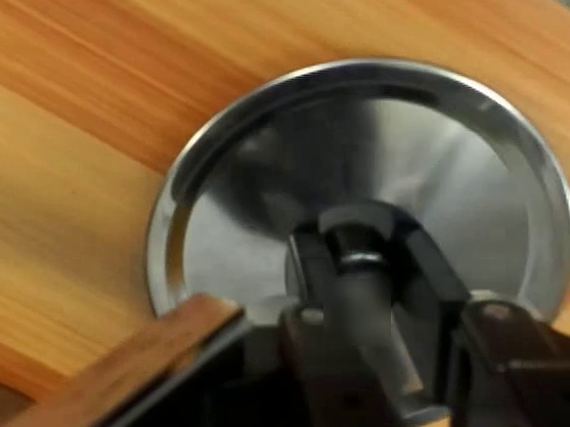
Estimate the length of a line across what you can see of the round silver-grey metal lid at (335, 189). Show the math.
True size ≈ 9.0 cm
Edges: (160, 192), (568, 187)
Apparent size = √((568 − 160)² + (192 − 187)²) = 408 px
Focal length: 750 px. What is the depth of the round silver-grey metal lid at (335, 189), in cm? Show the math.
Distance from the camera = focal length × true size ÷ apparent size = 750 × 9.0 ÷ 408 = 16.5 cm
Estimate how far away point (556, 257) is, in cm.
17.2
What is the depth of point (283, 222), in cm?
17.3
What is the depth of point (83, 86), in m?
0.164
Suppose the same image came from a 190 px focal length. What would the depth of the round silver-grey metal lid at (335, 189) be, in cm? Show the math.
Distance from the camera = focal length × true size ÷ apparent size = 190 × 9.0 ÷ 408 = 4.2 cm
